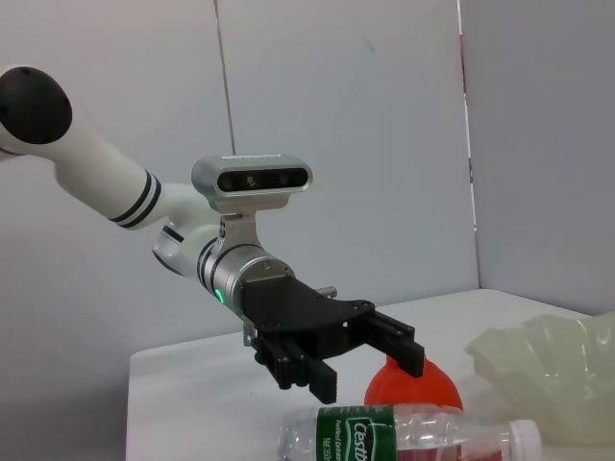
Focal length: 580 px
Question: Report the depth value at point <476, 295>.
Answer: About 98.1 cm.

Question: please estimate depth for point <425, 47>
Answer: About 96.4 cm.

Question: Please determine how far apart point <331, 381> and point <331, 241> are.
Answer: About 59.9 cm.

